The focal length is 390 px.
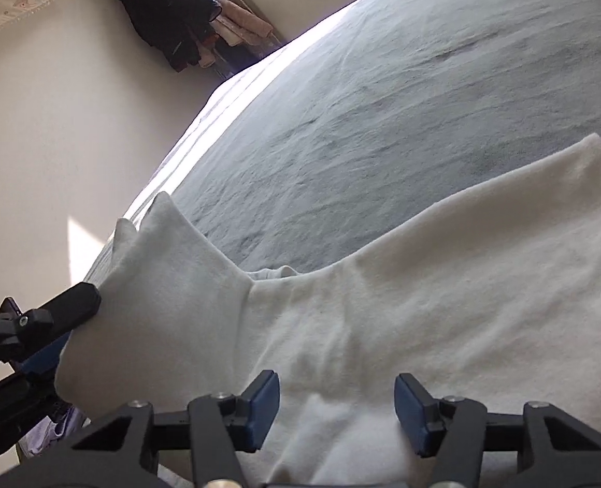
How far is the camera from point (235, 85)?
61.30 inches

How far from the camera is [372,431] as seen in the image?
0.446ft

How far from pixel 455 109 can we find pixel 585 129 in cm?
13.7

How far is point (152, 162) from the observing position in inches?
86.73

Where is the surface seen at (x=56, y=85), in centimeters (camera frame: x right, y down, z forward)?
(-143.2, -96.2, 177.7)

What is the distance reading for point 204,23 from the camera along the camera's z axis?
216.9cm

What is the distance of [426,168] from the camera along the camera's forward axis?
28.3cm

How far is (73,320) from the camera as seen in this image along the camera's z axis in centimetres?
15.1

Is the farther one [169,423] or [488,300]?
[488,300]

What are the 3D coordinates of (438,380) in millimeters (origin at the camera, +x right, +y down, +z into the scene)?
(57, 57, 146)

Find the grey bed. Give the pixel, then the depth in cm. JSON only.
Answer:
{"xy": [435, 72], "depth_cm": 39.0}

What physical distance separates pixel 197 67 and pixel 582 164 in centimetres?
291.0

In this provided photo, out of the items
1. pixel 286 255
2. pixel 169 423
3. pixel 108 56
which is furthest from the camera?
pixel 108 56

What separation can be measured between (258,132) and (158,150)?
177.6 cm

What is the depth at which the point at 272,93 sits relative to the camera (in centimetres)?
92.9

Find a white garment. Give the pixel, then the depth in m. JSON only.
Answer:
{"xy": [462, 299], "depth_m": 0.165}

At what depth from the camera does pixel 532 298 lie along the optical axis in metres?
0.137

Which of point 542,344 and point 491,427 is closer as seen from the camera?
point 491,427

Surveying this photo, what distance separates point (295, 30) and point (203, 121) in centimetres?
143.7
